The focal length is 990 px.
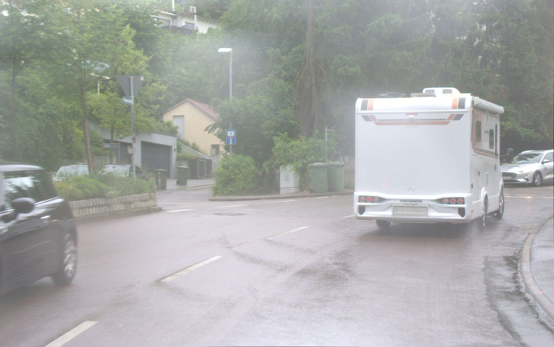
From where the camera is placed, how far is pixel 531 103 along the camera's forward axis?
154 ft

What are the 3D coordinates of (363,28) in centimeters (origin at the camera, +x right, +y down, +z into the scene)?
(363, -573, 4046)

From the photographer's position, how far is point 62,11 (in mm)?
22884

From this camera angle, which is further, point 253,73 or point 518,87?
point 253,73

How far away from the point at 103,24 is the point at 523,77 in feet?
97.8

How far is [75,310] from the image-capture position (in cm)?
968

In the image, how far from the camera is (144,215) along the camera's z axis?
2333cm

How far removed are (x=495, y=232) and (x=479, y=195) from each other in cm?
337

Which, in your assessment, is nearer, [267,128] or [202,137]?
[267,128]

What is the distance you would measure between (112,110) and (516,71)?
69.3 feet

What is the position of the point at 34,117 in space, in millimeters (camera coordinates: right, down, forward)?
(-10189, -2196, 41844)

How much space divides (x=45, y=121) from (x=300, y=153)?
40.3 feet

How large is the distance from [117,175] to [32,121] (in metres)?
18.0

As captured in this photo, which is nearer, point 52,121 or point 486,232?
point 486,232

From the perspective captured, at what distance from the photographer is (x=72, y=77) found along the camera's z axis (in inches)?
943

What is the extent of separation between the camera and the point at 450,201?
57.3 feet

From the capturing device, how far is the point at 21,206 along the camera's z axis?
9.57 m

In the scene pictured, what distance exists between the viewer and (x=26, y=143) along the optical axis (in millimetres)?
40754

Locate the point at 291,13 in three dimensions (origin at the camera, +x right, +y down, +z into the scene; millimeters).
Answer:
(972, -9042, 57644)

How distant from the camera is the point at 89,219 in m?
20.8

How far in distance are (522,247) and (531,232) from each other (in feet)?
8.84

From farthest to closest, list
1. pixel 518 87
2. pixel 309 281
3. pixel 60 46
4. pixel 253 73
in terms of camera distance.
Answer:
pixel 253 73, pixel 518 87, pixel 60 46, pixel 309 281

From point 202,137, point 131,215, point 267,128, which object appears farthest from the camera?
point 202,137
